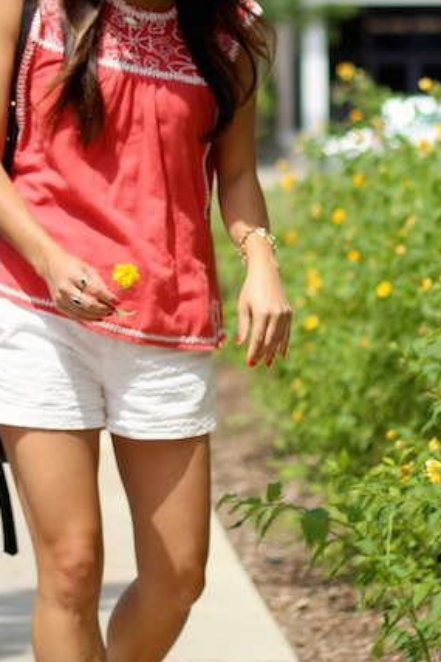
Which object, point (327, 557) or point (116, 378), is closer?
point (116, 378)

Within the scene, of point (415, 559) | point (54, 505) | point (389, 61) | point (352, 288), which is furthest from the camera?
point (389, 61)

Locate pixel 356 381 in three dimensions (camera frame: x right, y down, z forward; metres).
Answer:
(0.44, 0.16, 6.38)

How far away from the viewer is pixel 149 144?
3.68m

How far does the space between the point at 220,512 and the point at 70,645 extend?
11.8ft

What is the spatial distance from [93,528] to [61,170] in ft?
2.16

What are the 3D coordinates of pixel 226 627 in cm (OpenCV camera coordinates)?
(2, 82, 558)

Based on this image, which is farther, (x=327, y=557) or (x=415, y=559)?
(x=327, y=557)

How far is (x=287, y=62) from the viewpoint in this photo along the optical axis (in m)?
50.0

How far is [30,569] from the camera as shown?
625 centimetres

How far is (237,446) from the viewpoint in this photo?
859 cm

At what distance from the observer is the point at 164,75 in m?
3.74

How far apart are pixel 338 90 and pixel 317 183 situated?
61.7 inches

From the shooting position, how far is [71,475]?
142 inches

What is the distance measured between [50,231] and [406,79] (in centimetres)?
5777

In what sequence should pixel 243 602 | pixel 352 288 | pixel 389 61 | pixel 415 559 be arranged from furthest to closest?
1. pixel 389 61
2. pixel 352 288
3. pixel 243 602
4. pixel 415 559

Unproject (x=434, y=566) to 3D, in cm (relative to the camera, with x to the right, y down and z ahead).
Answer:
(51, 56, 478)

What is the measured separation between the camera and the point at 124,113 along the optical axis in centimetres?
367

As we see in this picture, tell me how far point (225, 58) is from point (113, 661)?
46.6 inches

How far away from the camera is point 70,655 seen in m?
3.68

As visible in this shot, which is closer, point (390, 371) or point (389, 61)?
point (390, 371)

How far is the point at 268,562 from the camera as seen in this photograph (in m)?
6.48

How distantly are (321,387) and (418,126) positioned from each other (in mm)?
1846
